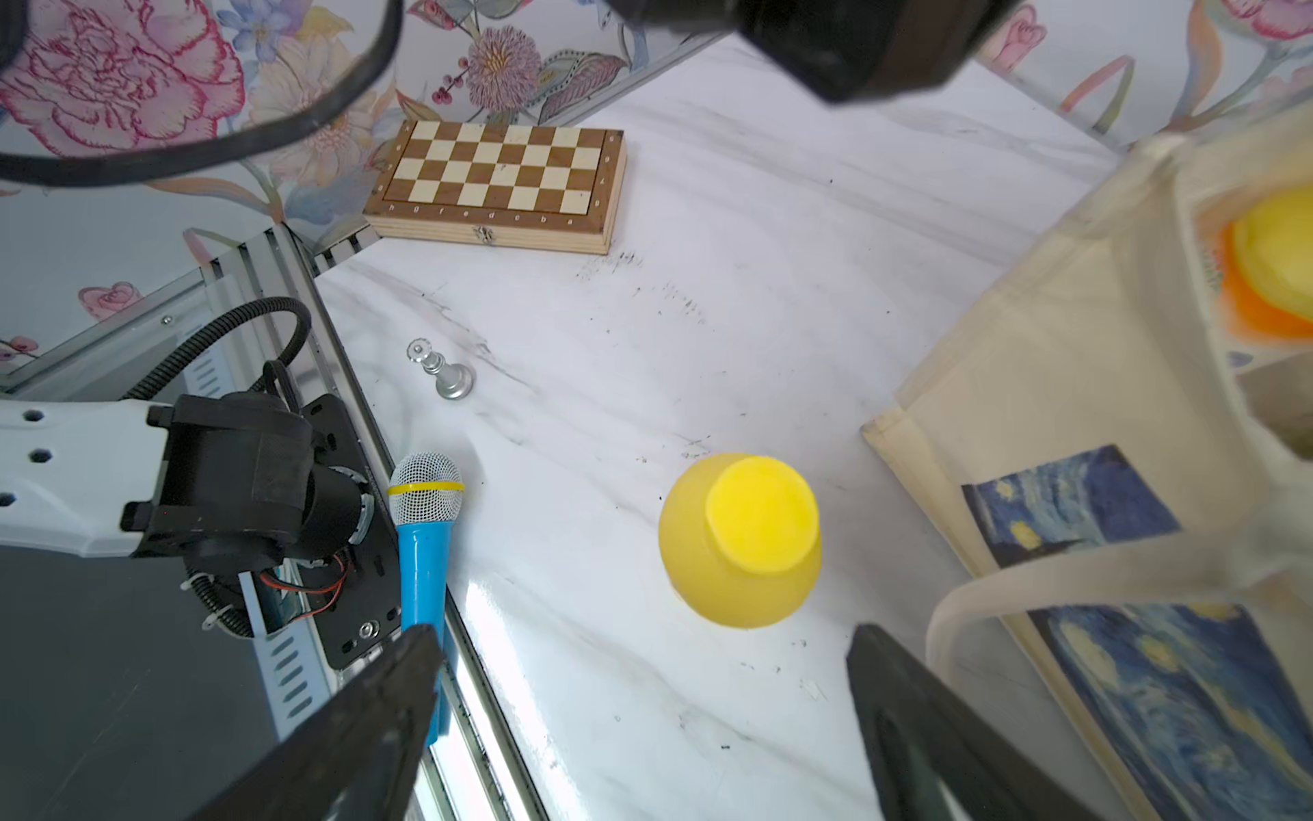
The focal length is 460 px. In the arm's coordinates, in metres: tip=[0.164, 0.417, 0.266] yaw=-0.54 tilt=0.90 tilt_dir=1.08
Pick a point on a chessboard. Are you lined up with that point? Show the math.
Chessboard: pixel (522, 186)
Where the gripper would land, going straight down: (668, 635)
Gap right in the image ≈ -0.133 m
Gap up in the image ≈ 0.360 m
Image right, in the arm's axes = (cos(yaw), sin(yaw)) = (cos(-0.54), sin(-0.54)) = (0.858, -0.514)
Image up, in the arm's axes = (-sin(yaw), cos(yaw)) = (0.514, 0.858)
Move = gap right × image right + gap up × image up = -0.133 × (0.858, -0.514) + 0.360 × (0.514, 0.858) = (0.071, 0.377) m
Target = tip + move = (0.164, 0.417) + (0.071, 0.377) = (0.235, 0.794) m
Distance to move = √(0.071² + 0.377²) = 0.384 m
Lined up (within 0.02 m)? 0.384 ≥ 0.02, so no
